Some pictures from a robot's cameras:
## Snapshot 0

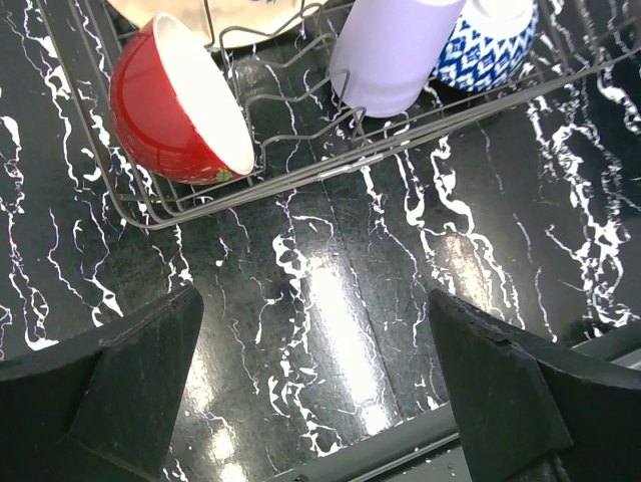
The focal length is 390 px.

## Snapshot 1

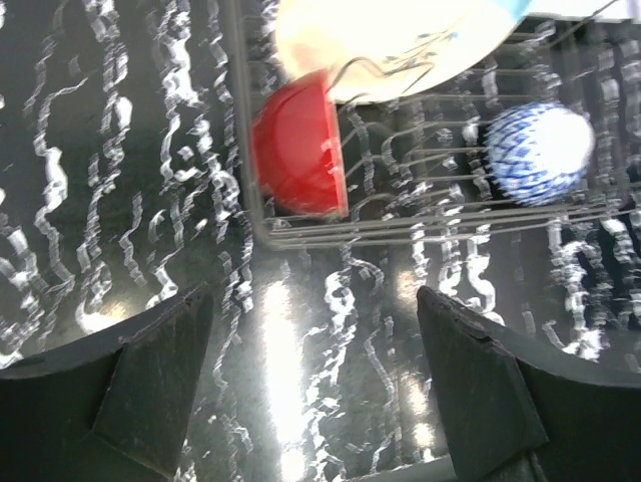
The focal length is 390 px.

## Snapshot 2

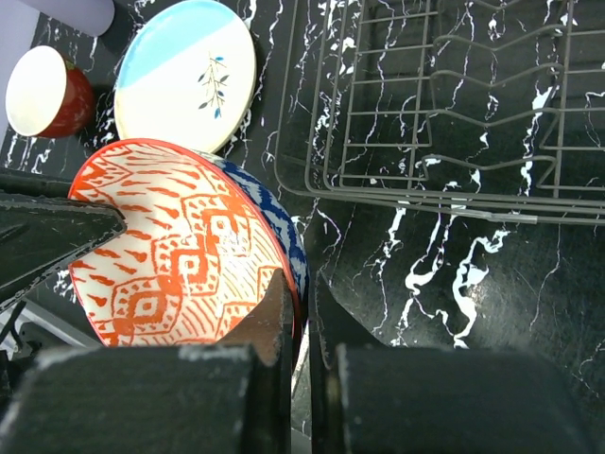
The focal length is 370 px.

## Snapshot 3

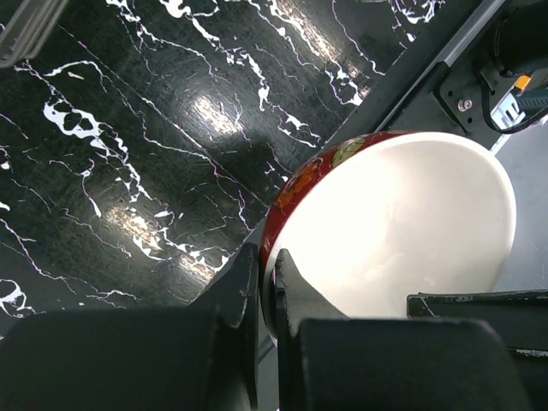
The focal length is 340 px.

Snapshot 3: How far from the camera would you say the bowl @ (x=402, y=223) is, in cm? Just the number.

16.9

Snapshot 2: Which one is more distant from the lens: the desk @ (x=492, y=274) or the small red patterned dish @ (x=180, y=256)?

desk

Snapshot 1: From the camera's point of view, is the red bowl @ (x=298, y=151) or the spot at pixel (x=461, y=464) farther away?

red bowl @ (x=298, y=151)

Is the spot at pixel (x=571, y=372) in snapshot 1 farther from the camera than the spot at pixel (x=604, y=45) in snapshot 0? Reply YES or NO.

NO

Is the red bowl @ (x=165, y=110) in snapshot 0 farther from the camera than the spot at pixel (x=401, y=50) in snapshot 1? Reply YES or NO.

NO

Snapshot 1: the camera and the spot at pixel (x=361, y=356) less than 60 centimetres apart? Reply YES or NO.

YES

